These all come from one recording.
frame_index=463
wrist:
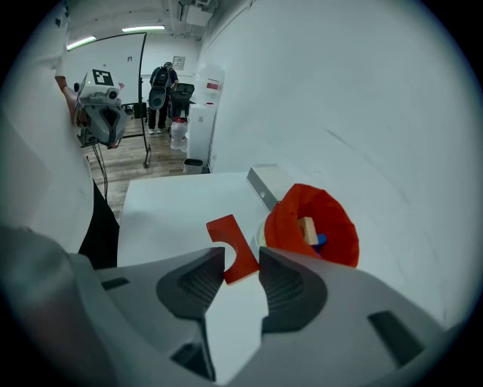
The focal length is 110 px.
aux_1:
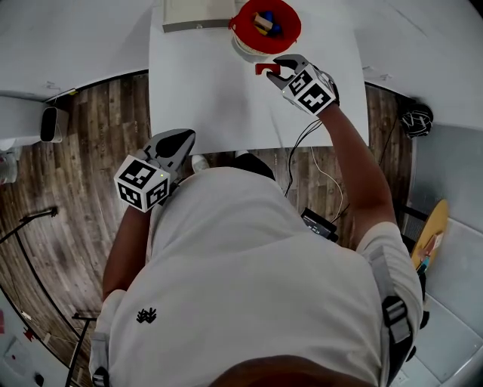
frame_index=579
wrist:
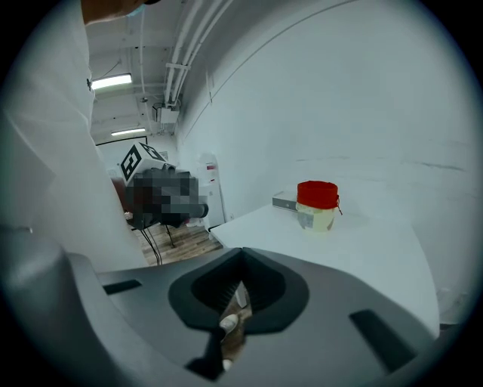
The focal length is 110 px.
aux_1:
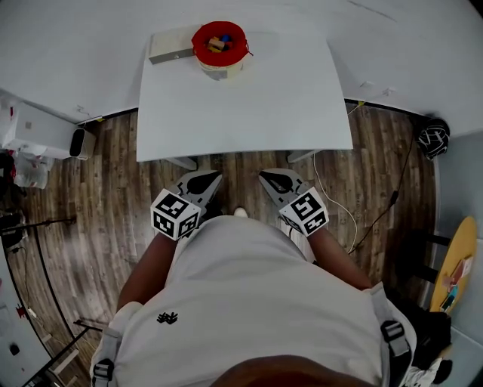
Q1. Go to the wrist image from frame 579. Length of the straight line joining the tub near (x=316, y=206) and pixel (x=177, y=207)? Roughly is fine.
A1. 47 centimetres

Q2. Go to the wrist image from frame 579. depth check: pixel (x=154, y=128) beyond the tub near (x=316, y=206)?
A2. yep

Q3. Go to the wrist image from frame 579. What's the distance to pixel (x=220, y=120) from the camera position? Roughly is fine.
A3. 135 centimetres

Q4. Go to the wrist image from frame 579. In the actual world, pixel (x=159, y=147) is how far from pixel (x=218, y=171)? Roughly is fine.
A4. 416 centimetres

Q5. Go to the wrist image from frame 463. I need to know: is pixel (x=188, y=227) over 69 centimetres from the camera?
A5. nope

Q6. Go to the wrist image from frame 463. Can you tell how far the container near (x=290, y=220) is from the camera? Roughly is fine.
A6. 15 centimetres

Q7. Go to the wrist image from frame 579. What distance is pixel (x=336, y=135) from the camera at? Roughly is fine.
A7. 48 centimetres

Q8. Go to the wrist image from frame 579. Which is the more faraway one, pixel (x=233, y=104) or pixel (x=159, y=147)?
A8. pixel (x=159, y=147)

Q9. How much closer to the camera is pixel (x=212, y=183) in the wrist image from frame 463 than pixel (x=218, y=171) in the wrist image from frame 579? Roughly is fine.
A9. 127 centimetres

